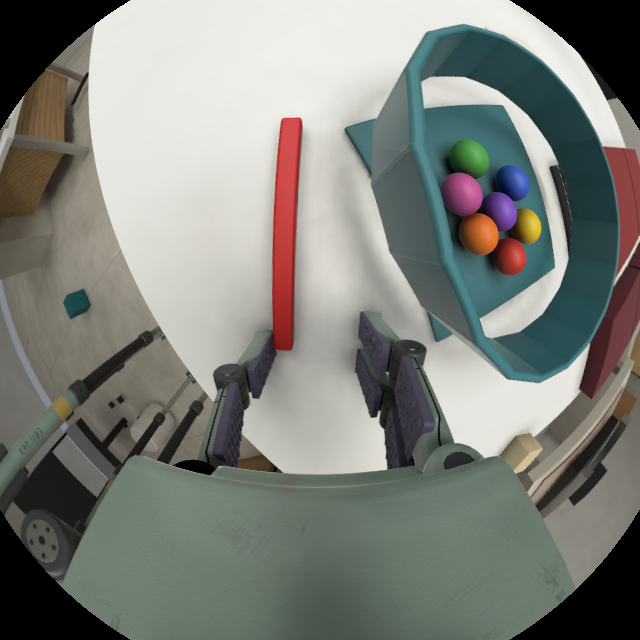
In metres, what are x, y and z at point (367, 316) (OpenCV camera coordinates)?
(0.027, -0.002, 0.127)

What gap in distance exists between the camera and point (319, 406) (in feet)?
0.537

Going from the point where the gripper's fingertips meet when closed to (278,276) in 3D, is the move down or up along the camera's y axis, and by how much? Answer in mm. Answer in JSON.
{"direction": "up", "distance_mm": 44}

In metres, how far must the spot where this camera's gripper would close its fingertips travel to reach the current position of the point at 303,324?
0.023

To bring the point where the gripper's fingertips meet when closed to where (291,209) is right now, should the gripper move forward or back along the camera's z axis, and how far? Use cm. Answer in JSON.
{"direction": "back", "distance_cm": 2.2}

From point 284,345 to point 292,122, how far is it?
0.131 meters

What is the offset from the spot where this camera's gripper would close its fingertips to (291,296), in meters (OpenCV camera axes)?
(-0.014, -0.034, -0.006)

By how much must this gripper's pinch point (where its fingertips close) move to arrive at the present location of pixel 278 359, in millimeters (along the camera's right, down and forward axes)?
(-26, 6, 21)

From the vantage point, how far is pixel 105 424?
1.297 metres

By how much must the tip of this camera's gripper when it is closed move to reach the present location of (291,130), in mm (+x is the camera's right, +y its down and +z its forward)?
(-14, -124, -38)

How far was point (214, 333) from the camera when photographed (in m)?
0.143

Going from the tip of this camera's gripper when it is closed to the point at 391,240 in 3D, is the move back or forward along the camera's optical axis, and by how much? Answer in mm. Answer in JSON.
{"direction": "back", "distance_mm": 39}

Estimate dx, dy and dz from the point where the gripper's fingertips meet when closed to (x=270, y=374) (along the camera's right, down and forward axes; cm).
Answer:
(-3.3, 1.8, 2.5)

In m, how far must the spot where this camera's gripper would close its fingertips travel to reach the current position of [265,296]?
0.048

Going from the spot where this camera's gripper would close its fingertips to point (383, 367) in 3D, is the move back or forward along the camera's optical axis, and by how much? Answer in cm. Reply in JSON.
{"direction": "back", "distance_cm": 3.2}

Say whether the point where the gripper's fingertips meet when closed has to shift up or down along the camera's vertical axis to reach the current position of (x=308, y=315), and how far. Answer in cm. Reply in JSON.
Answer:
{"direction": "up", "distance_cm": 2.4}

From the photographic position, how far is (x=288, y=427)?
172 millimetres

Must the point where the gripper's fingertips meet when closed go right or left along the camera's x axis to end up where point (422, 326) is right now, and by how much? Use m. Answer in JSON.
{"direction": "right", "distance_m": 0.072}
